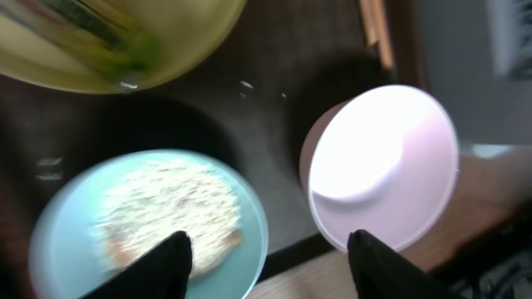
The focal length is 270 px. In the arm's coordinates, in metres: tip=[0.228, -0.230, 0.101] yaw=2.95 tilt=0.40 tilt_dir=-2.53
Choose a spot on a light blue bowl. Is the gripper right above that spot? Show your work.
Light blue bowl: pixel (67, 274)
Spot straight below the gripper: (227, 175)
Gap right in the image ~ -0.095 m
Gap up in the image ~ -0.048 m
Image right, in the arm's axes = (cos(yaw), sin(yaw)) = (cos(2.95), sin(2.95)) = (-0.982, 0.190)
Image up, in the arm's axes = (-sin(yaw), cos(yaw)) = (-0.190, -0.982)
Move = gap right * image right + gap up * image up = -0.095 * (-0.982, 0.190) + (-0.048) * (-0.190, -0.982) = (0.102, 0.029) m
Goal = tip + move = (0.228, -0.230) + (0.102, 0.029) = (0.330, -0.201) m
Length of the move = sqrt(0.102**2 + 0.029**2) = 0.106 m
Lined up (within 0.02 m)? 0.106 >= 0.02, so no
